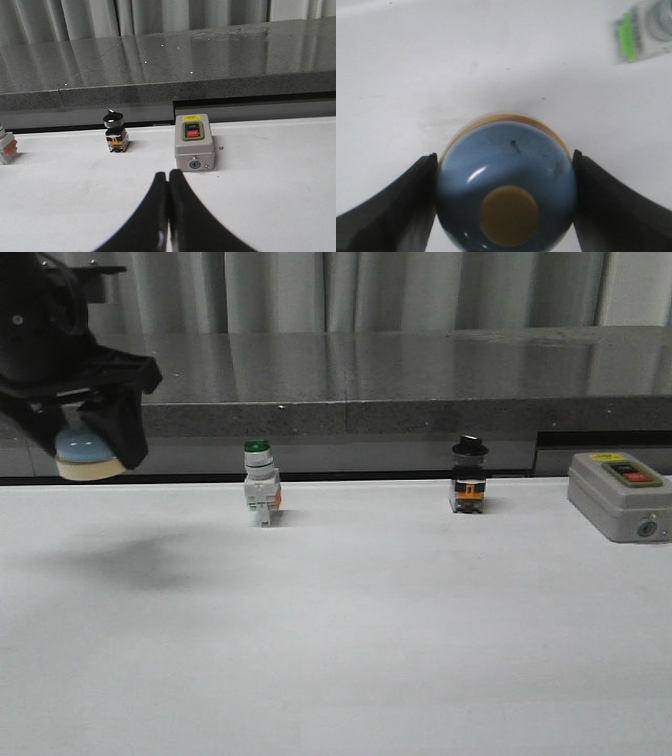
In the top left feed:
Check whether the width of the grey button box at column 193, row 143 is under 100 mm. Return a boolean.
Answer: true
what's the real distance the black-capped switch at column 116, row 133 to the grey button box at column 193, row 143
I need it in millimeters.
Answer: approximately 145 mm
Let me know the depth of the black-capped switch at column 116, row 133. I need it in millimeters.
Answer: approximately 442 mm
